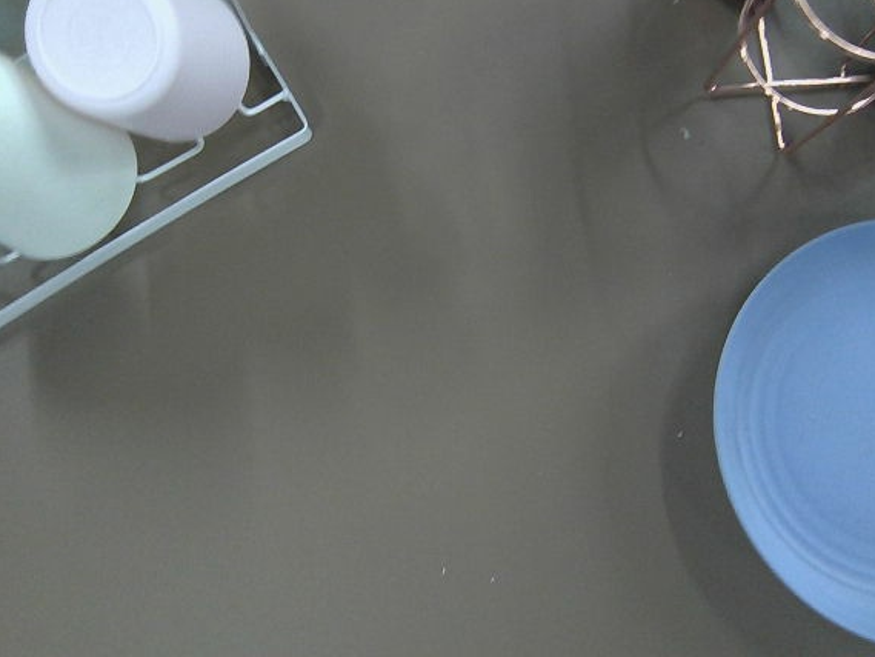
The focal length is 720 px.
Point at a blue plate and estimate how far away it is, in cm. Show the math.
Location: (835, 394)
Endpoints: (835, 231), (835, 622)
Span in pixels = 622 - 231 = 391 px
True span ≈ 19.9 cm
Distance = focal length · true span / span in pixels = 720 · 19.9 / 391 = 36.6 cm
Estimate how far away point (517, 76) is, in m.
0.449
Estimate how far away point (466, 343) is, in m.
0.417
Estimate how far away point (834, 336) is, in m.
0.401
